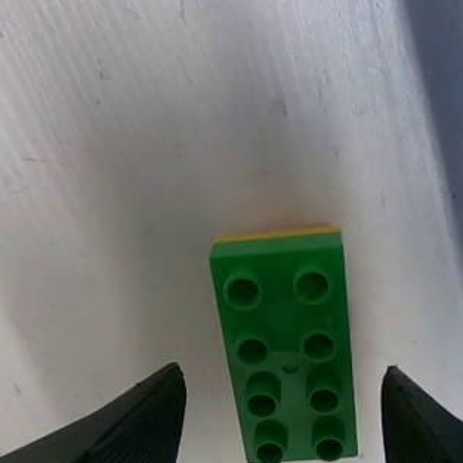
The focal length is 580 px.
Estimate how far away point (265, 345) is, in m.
0.14
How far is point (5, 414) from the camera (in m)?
0.19
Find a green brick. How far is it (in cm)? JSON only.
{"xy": [280, 283], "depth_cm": 13.7}
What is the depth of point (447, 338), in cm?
17.6
